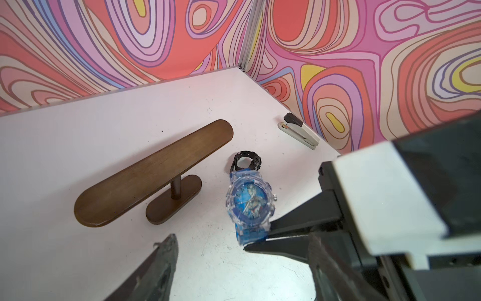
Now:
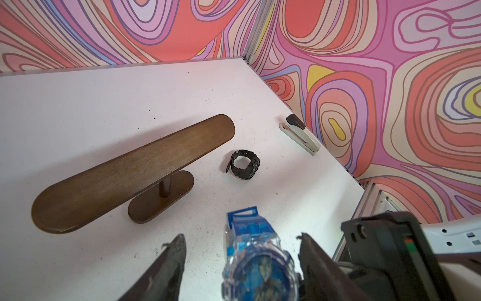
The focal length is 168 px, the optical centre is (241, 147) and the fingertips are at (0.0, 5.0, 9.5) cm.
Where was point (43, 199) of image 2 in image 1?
[81, 200]
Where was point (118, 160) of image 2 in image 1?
[135, 166]
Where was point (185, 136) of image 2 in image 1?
[189, 141]
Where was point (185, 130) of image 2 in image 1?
[188, 136]
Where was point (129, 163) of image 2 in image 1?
[145, 167]
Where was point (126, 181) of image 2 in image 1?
[144, 182]
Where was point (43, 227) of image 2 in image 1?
[84, 222]
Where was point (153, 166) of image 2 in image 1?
[165, 168]
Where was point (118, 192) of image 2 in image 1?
[138, 191]
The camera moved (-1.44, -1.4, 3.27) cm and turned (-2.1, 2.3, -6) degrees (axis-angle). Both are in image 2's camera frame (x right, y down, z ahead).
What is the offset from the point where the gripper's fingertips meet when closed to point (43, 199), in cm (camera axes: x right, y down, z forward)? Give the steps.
Same point in image 1: (81, 200)
Lens distortion: small
With the camera's turn undone = (81, 200) rotated by (2.1, -2.3, 6) degrees = (65, 178)
Shift in x = 65 - 43 = 22 px
Pixels from centre = 65 - 241 = -176 px
Depth = (focal length * move right - pixels from centre * move ahead) / shift = (168 * (-1.44) - (-176) * 3.27) / 22 = (-241.92 - (-575.52)) / 22 = 333.6 / 22 = 15.2 cm
Right of the camera ~ -17.9 cm
Down from the camera ~ 4.3 cm
From the fingertips = (right, down, depth) - fingertips = (-17.9, 4.3, 15.2) - (0.0, 5.0, 9.5) = (-17.9, -0.7, 5.7) cm
Between the fingers? no
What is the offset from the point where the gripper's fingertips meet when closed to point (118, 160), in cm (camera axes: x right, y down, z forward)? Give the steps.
Same point in image 1: (135, 166)
Lens distortion: small
With the camera's turn undone = (135, 166) rotated by (2.1, -2.3, 6) degrees = (124, 148)
Shift in y = 148 - 160 = -12 px
Pixels from centre = 148 - 147 = 1 px
Depth = (focal length * move down - pixels from centre * move ahead) / shift = (168 * (-1.4) - 1 * 3.27) / (-12) = (-235.2 - 3.27) / (-12) = -238.47 / (-12) = 19.9 cm
Right of the camera = (x - centre x) * depth / focal length = (118 - 241) * 19.9 / 168 = -14.6 cm
Down from the camera = (y - centre y) * depth / focal length = (160 - 147) * 19.9 / 168 = 1.5 cm
From the fingertips = (right, down, depth) - fingertips = (-14.6, 1.5, 19.9) - (0.0, 5.0, 9.5) = (-14.6, -3.5, 10.4) cm
Between the fingers? no
